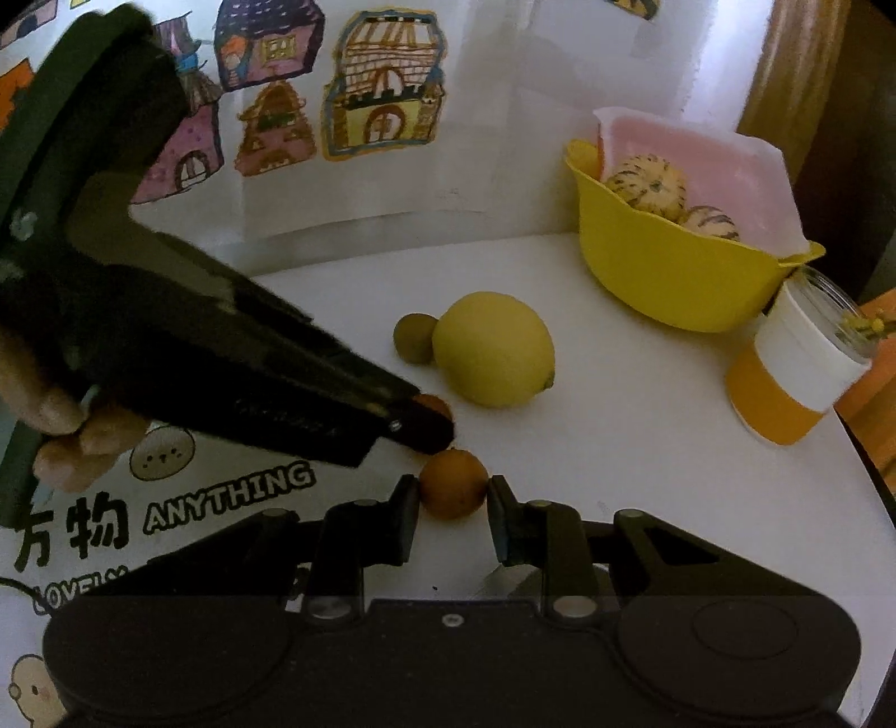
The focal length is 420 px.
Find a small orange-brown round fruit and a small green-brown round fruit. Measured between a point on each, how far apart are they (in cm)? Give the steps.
Small orange-brown round fruit: pixel (452, 485), depth: about 14.1 cm
Small green-brown round fruit: pixel (416, 337), depth: about 21.8 cm
Difference in the image plane: about 6.2 cm
Depth difference = 21.8 - 14.1 = 7.7 cm
Straight-line distance = sqrt(difference in the image plane^2 + depth difference^2) = sqrt(6.2^2 + 7.7^2) = 9.9 cm
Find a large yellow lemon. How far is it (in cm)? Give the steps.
Location: (493, 348)
Edge pixels: (458, 301), (531, 400)
Apparent size = sqrt((531 - 458)^2 + (400 - 301)^2) = 123 px
True size: about 6.0 cm
Distance = focal length * true size / apparent size = 420 * 6.0 / 123 = 20.5 cm
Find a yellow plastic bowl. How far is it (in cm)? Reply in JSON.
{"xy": [672, 280], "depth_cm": 23.5}
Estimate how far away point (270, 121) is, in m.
0.185
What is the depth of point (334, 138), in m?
0.212
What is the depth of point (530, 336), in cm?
18.9
